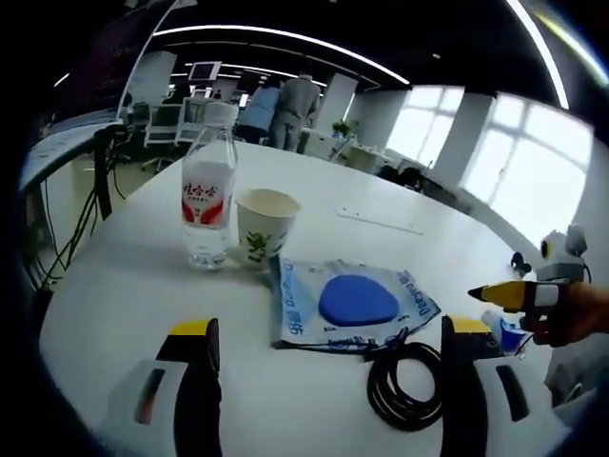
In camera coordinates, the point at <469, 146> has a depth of 220 cm.
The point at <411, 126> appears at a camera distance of 348 cm.
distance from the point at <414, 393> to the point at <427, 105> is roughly 445 cm
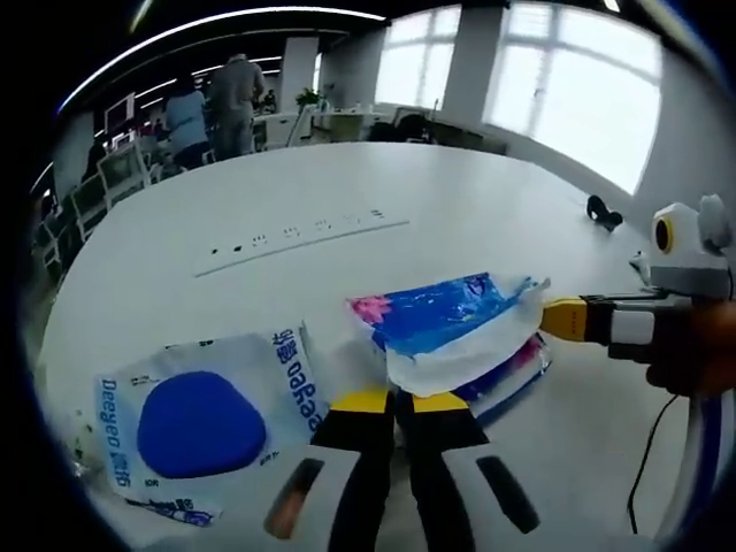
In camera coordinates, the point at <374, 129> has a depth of 219 cm.
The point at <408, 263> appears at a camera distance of 27 cm.
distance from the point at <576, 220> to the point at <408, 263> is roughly 63 cm
